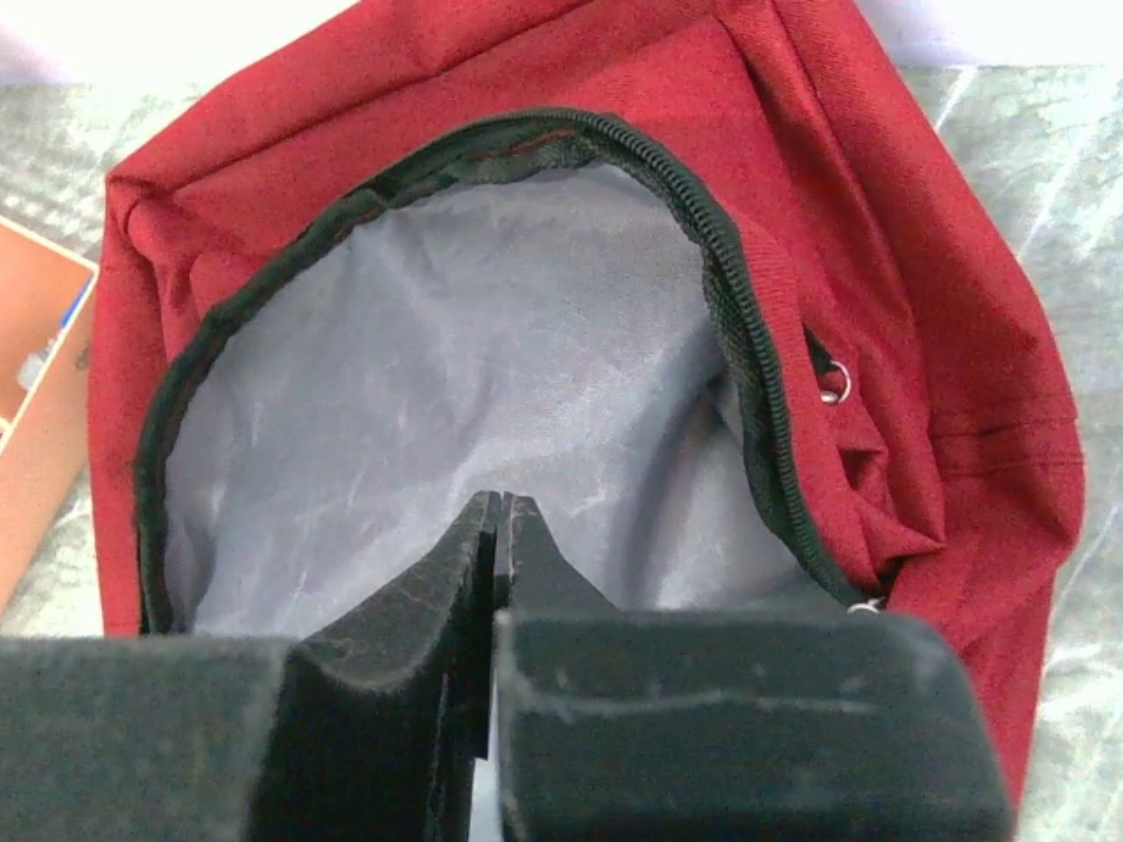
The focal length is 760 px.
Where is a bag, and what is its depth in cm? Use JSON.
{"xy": [564, 253], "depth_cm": 21.5}
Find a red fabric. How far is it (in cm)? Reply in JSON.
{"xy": [753, 79], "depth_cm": 25.5}
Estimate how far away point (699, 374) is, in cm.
19.3
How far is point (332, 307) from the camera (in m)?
0.259
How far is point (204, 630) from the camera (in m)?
0.266
